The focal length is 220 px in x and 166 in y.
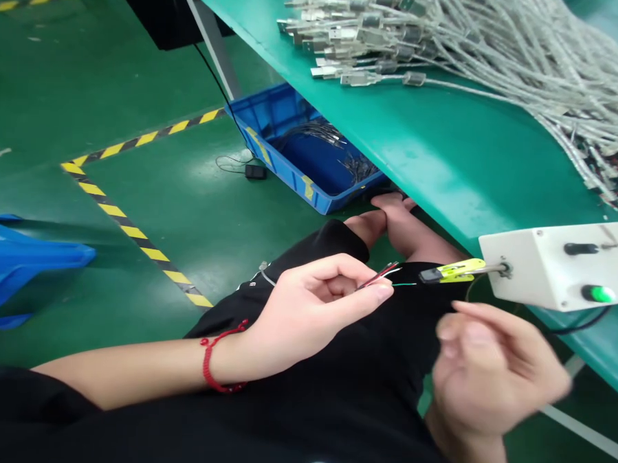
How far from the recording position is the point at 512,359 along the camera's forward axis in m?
0.140

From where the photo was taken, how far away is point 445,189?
0.765 ft

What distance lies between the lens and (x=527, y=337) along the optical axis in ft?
0.426

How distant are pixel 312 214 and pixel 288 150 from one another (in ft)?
1.313

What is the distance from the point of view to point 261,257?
0.889 m

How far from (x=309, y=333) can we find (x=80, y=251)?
121.2 cm

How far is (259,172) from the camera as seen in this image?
3.243 feet

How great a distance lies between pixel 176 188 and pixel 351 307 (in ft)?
3.417

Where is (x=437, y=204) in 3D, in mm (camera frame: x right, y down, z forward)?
(146, -40, 228)

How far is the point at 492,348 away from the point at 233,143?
1208 millimetres

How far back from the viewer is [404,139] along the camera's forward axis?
0.246 m

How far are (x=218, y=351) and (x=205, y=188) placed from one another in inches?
36.82

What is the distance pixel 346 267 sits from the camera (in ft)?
0.562

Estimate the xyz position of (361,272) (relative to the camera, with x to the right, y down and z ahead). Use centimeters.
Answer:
(4.2, 4.4, 16.9)

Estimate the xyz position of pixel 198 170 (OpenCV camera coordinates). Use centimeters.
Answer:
(-46.8, -35.0, 100.5)

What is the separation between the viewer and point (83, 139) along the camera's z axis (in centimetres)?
103.2

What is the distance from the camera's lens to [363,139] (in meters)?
0.243
